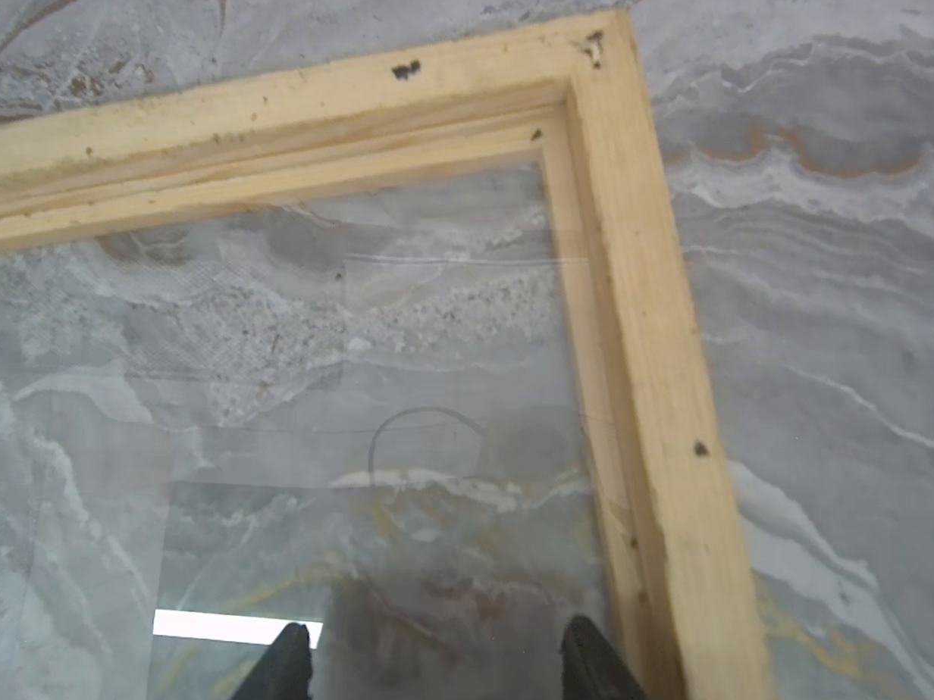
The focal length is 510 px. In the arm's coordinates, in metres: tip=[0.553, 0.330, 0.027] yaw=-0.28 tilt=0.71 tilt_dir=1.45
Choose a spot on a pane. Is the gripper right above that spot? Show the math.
Pane: pixel (254, 414)
Spot straight below the gripper: (436, 631)
Gap right in the image ≈ -0.043 m
Gap up in the image ≈ 0.044 m
Image right, in the arm's axes = (cos(yaw), sin(yaw)) = (cos(-0.28), sin(-0.28)) = (0.961, -0.276)
Image up, in the arm's axes = (-sin(yaw), cos(yaw)) = (0.276, 0.961)
Move = gap right * image right + gap up * image up = -0.043 * (0.961, -0.276) + 0.044 * (0.276, 0.961) = (-0.029, 0.054) m
New position = tip + move = (0.553, 0.330) + (-0.029, 0.054) = (0.524, 0.384) m
Length of the move = sqrt((-0.029)^2 + 0.054^2) = 0.061 m
Lined up (within 0.02 m)? 0.061 >= 0.02, so no
